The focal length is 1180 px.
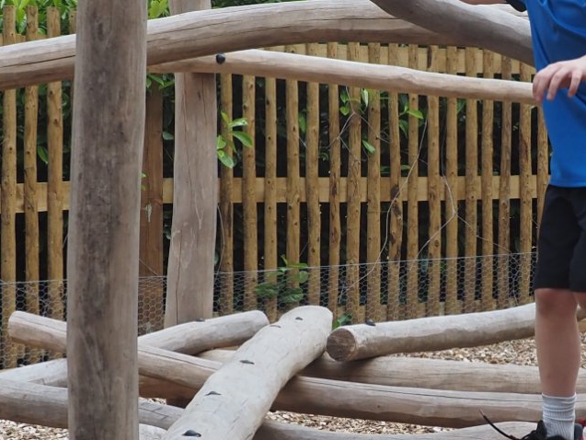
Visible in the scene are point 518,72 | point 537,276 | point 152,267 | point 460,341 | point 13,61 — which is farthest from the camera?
point 518,72

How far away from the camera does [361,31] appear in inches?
126

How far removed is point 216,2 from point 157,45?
3684mm

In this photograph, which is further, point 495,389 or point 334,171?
point 334,171

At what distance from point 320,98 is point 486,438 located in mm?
4559

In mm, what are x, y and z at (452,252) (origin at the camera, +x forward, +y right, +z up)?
(7122, 966, -198)

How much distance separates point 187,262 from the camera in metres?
4.22

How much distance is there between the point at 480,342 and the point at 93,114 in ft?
7.72

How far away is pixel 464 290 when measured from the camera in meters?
7.01

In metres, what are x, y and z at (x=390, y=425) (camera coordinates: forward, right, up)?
(4.93, 0.41, -0.86)

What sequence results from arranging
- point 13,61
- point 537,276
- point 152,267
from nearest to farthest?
point 537,276, point 13,61, point 152,267

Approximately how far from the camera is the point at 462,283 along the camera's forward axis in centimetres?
712

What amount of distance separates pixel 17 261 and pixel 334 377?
2.77 m

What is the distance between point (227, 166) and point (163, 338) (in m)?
2.46

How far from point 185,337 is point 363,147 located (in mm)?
3258

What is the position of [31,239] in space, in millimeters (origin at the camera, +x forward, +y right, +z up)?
(5741, -1248, -95)

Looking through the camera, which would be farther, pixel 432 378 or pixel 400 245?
pixel 400 245

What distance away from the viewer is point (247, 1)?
22.7ft

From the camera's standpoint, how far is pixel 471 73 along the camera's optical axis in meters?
7.12

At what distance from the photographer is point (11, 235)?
18.7 feet

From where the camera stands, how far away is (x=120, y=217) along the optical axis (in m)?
2.37

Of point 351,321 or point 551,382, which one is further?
point 351,321

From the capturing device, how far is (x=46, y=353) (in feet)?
19.5
